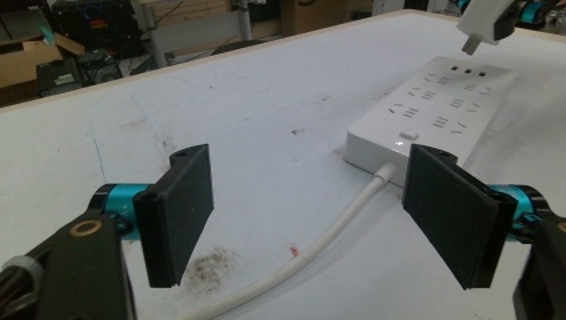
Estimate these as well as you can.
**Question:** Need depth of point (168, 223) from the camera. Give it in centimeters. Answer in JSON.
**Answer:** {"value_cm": 7.4}

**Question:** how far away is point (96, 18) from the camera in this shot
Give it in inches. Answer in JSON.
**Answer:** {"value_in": 86.8}

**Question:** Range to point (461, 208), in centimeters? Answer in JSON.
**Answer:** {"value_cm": 7.9}

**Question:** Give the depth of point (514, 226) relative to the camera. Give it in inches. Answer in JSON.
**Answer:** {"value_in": 2.9}

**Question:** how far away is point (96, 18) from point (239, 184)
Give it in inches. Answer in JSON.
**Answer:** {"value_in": 104.7}

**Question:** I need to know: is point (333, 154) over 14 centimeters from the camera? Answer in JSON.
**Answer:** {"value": true}

